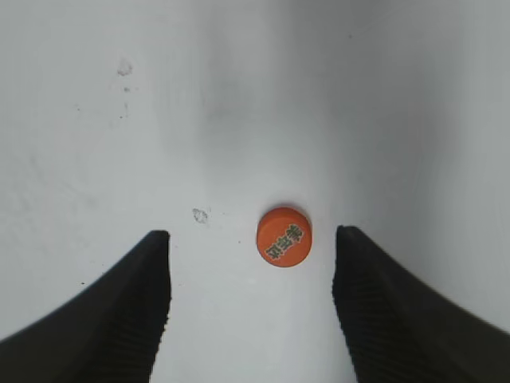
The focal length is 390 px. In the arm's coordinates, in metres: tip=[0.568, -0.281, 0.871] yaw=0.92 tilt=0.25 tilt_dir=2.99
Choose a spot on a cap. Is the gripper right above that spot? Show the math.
Cap: at (283, 237)
Spot straight below the gripper: (270, 191)
Offset right in the image ~ 0.008 m
Offset up in the image ~ -0.022 m
Image right, in the arm's axes = (cos(yaw), sin(yaw)) = (cos(0.92), sin(0.92)) = (0.606, 0.796)
Image up, in the arm's axes = (-sin(yaw), cos(yaw)) = (-0.796, 0.606)
Move = offset right * image right + offset up * image up = 0.008 * (0.606, 0.796) + (-0.022) * (-0.796, 0.606) = (0.022, -0.007) m
Goal = tip + move = (0.568, -0.281) + (0.022, -0.007) = (0.590, -0.288) m
Distance to move = sqrt(0.022**2 + (-0.007)**2) = 0.023 m
Lined up (within 0.02 m)? 0.023 >= 0.02, so no
